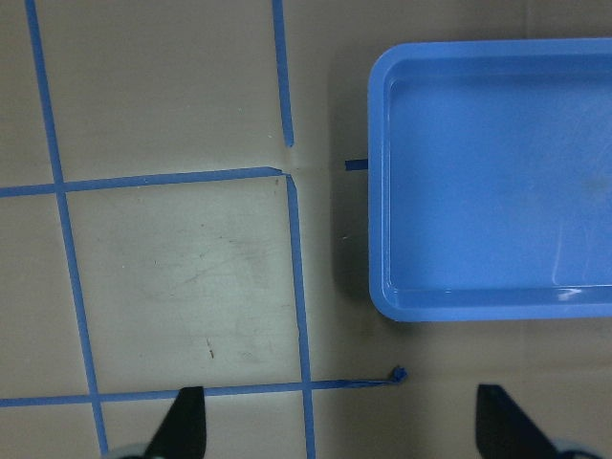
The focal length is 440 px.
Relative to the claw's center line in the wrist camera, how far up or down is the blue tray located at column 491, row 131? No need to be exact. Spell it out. Up five inches
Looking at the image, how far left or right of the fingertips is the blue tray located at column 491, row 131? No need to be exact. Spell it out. Right seven inches
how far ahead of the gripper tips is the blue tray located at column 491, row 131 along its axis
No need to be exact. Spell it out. Twelve inches
